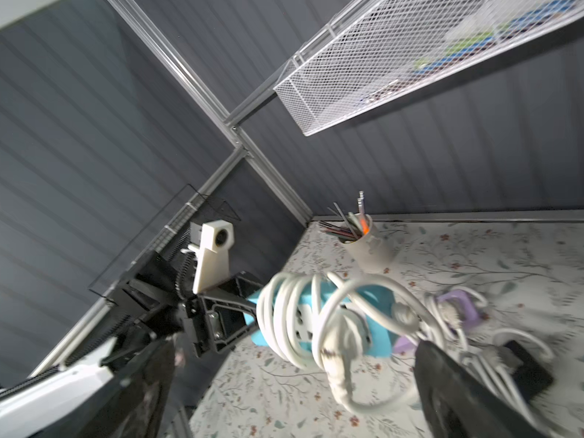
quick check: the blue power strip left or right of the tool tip right
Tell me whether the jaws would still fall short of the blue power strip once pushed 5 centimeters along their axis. yes
